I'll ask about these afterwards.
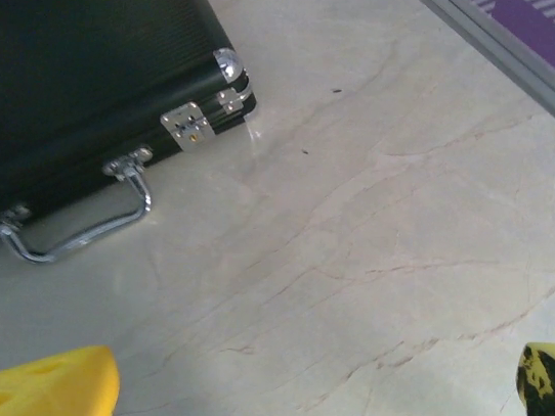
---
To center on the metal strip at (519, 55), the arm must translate right.
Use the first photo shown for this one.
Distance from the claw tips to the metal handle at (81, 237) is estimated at 10.1 inches.
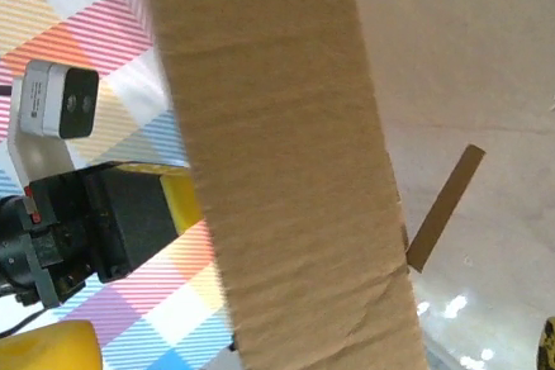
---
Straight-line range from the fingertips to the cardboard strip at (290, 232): 0.9 inches.
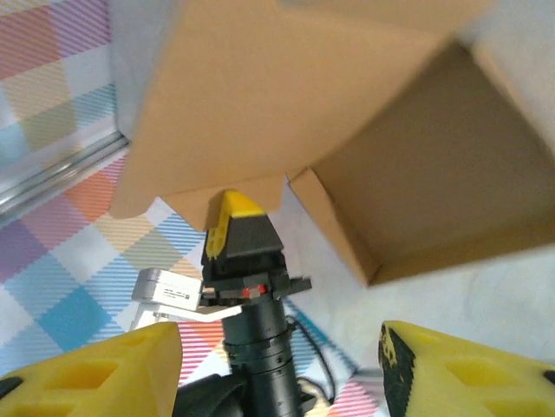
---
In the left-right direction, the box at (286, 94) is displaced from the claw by 0.2 inches to the right.
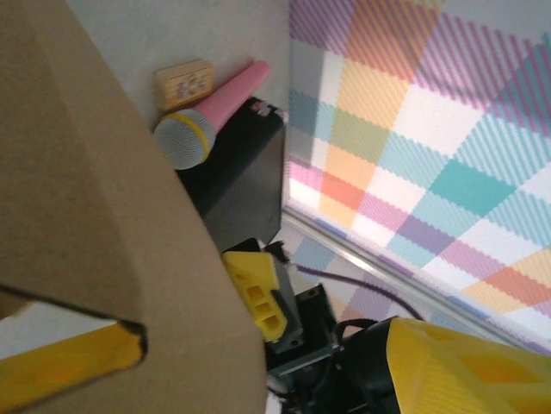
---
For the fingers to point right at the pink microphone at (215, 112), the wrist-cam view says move up.
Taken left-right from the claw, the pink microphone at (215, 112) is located 2.1 inches to the left.
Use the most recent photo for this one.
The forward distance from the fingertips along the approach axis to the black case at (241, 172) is 10.6 inches.
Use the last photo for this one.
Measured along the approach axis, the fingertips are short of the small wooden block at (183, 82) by 9.5 inches.
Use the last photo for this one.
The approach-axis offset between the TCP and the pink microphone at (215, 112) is 10.4 inches.
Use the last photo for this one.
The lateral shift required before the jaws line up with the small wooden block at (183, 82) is 3.0 inches to the left.
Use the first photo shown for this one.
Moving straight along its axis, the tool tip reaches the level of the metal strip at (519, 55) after 11.5 inches.
